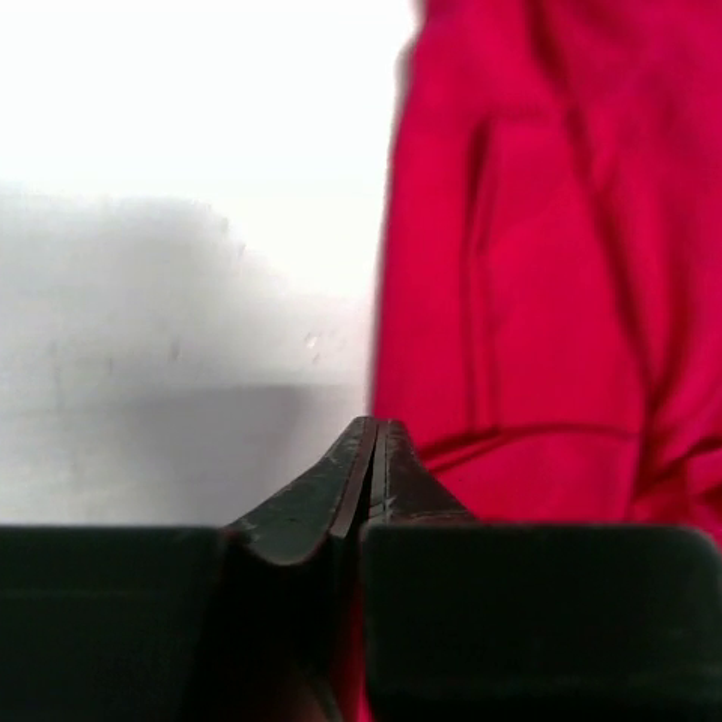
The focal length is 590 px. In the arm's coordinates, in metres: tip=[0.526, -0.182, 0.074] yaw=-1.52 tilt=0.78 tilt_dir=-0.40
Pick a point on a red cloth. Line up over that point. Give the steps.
Red cloth: pixel (626, 184)
Where the gripper would land: (326, 390)
Error right in the image ≈ 0.100 m
Error up in the image ≈ 0.067 m
Image right, in the arm's axes = (cos(yaw), sin(yaw)) = (cos(-1.52), sin(-1.52)) = (0.051, -0.999)
Image up, in the arm's axes = (-sin(yaw), cos(yaw)) = (0.999, 0.051)
Move = error right × image right + error up × image up = 0.100 × (0.051, -0.999) + 0.067 × (0.999, 0.051) = (0.072, -0.096) m
Goal = tip + move = (0.526, -0.182) + (0.072, -0.096) = (0.598, -0.278) m
Distance to move = √(0.072² + (-0.096)²) = 0.120 m
Already lined up (within 0.02 m)? 0.120 ≥ 0.02, so no
